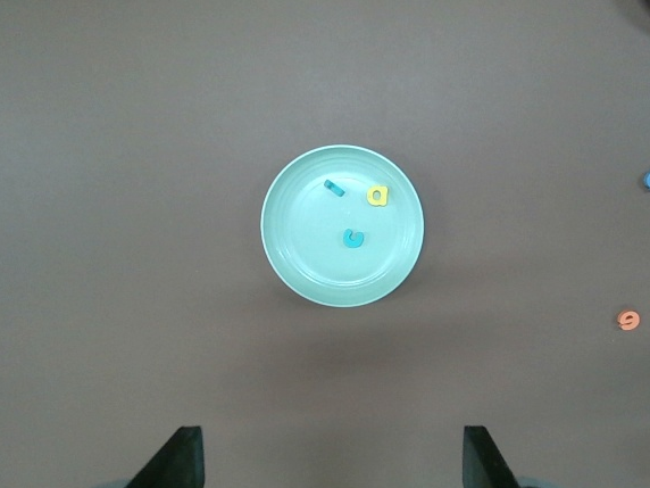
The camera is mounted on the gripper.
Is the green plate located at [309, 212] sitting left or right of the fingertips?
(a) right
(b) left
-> b
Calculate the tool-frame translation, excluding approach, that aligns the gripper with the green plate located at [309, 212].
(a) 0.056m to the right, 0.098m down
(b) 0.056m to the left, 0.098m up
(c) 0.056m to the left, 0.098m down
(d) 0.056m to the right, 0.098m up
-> b
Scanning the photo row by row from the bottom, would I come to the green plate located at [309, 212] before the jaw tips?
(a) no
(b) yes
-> a
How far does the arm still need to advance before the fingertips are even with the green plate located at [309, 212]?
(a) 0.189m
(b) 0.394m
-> b
